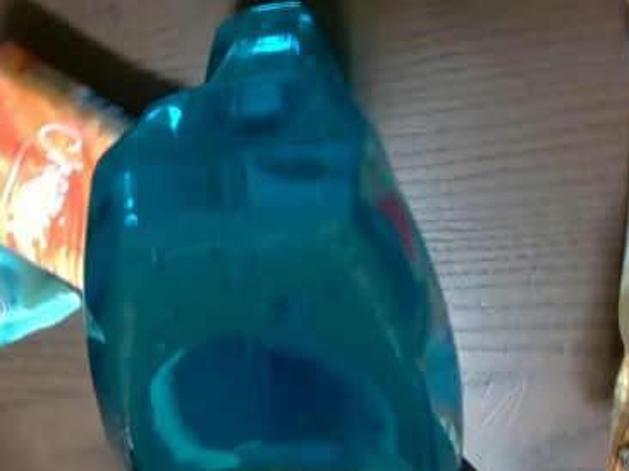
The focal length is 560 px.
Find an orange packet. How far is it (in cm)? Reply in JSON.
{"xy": [35, 133], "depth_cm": 15.2}
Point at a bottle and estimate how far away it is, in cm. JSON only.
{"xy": [275, 373], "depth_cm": 6.7}
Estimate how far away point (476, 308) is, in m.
0.193
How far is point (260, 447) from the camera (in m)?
0.063
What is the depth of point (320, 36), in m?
0.148
